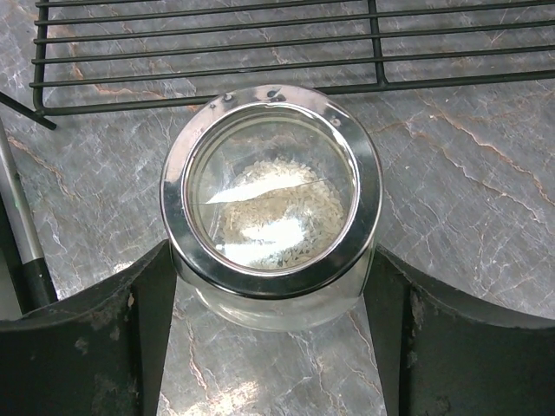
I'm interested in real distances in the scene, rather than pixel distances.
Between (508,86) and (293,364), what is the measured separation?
21.7cm

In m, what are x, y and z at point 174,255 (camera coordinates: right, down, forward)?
(-0.036, 0.017, 0.121)

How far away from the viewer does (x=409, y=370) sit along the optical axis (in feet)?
0.322

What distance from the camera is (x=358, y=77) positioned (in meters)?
0.217

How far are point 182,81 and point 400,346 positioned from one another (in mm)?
200

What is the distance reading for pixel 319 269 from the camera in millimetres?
104

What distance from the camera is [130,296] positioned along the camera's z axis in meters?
0.095

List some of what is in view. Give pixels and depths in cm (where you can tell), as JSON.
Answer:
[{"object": "black wire rack", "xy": [217, 43]}, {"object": "small glass jar", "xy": [270, 204]}, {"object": "kitchen counter", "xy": [451, 173], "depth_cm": 20.5}]

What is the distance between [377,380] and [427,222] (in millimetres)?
96

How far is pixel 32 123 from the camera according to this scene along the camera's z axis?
22.3cm

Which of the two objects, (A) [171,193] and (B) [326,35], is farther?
(B) [326,35]

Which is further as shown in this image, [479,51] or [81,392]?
[479,51]

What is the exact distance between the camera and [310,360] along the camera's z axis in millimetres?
193

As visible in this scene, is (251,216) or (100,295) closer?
(100,295)

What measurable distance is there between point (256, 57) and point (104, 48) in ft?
0.341

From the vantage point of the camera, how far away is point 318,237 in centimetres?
11.3

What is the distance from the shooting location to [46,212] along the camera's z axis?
0.213m

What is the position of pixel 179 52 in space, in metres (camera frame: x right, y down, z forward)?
(-0.063, -0.102, 0.221)
